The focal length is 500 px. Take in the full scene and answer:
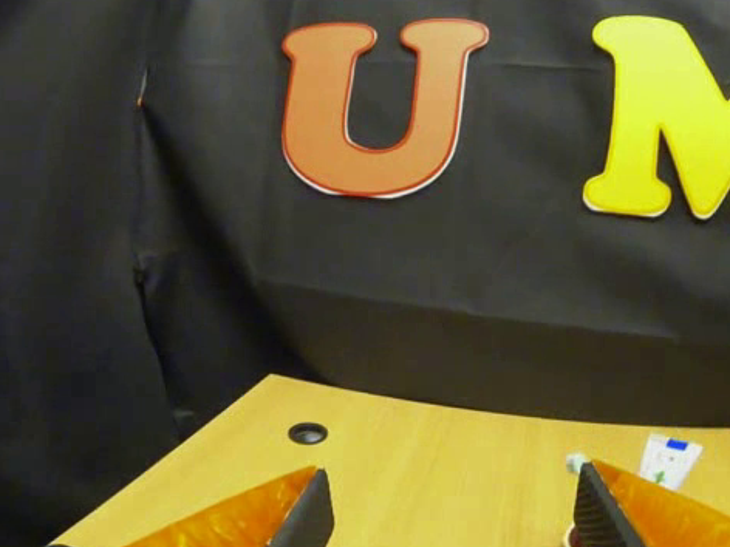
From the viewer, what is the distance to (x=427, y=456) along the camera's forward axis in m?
0.532

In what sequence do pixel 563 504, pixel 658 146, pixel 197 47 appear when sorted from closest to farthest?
pixel 563 504 < pixel 658 146 < pixel 197 47

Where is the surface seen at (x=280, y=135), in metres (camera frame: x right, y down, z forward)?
(-0.125, -0.218, 0.668)

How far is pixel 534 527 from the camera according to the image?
402 mm

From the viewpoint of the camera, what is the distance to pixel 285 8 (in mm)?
627

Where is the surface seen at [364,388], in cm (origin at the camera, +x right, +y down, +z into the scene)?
(-0.5, 18.8, 70.1)

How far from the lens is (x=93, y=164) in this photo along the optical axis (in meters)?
0.659

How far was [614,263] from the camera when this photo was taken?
0.537 metres

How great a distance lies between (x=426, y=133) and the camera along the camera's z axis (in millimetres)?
593

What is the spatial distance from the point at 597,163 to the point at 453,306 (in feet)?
0.894

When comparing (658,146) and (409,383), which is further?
(409,383)

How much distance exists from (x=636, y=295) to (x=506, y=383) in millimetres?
216

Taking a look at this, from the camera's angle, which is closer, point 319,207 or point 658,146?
point 658,146

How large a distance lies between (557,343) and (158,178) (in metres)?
0.651

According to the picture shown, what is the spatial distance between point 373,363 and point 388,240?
0.654 feet

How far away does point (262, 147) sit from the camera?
67.6 cm

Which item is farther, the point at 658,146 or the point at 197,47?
the point at 197,47

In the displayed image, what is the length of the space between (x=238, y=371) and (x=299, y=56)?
552 mm

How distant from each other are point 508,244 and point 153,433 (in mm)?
708

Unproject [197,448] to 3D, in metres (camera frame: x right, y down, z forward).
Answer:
(-0.208, 0.231, 0.534)

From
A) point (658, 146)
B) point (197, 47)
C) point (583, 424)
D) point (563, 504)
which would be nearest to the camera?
point (563, 504)

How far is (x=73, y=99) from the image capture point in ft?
1.985

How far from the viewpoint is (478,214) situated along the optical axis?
1.929 ft
